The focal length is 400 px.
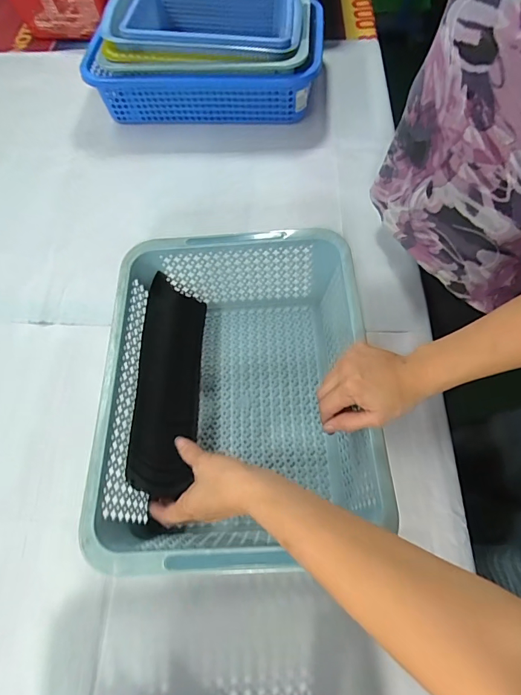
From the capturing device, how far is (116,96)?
790 mm

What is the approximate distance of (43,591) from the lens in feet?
1.479

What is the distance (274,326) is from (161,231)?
11.92 inches

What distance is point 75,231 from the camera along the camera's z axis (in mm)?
717

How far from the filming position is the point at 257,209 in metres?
0.710

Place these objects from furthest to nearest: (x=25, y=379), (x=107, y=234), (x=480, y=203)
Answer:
(x=107, y=234), (x=25, y=379), (x=480, y=203)

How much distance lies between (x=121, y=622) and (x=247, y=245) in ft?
1.522

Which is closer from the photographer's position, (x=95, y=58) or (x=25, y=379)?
(x=25, y=379)

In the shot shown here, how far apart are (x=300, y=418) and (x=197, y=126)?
66.2 cm

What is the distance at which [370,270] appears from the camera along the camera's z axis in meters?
0.622

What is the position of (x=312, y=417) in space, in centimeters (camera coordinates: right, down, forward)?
(6.9, 9.3, 52.4)

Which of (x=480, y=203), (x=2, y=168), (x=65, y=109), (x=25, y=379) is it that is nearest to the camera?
(x=480, y=203)

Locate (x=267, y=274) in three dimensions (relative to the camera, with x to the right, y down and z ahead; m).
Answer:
(0.010, -0.104, 0.566)

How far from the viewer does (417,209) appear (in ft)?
1.731

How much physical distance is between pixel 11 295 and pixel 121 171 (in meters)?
0.323

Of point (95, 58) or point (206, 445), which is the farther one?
point (95, 58)

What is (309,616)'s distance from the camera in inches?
16.58

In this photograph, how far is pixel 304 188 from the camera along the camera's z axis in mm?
726

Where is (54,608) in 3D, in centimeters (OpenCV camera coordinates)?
(-22.9, 29.1, 44.2)

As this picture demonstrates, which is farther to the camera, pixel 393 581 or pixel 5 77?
pixel 5 77

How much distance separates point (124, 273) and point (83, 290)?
19.1 centimetres

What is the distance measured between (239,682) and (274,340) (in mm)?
396

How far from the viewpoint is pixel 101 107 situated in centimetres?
87.1
